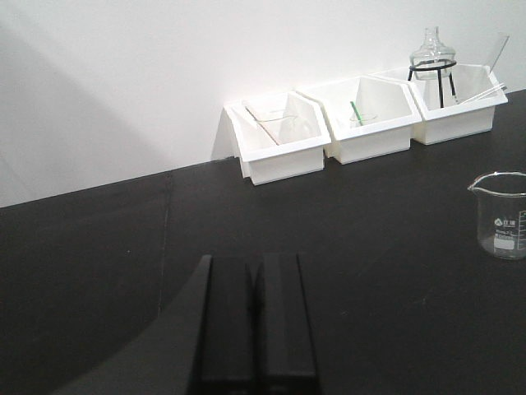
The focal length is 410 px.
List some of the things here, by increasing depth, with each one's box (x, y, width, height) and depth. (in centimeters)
- clear glass beaker: [468, 172, 58, 87], 37.1 cm
- white plastic bin: [373, 64, 134, 80], 70.7 cm
- glass flask: [410, 26, 45, 54], 72.2 cm
- black metal tripod stand: [408, 59, 49, 49], 73.0 cm
- white plastic bin: [224, 92, 106, 93], 78.6 cm
- white plastic bin: [298, 77, 124, 87], 83.9 cm

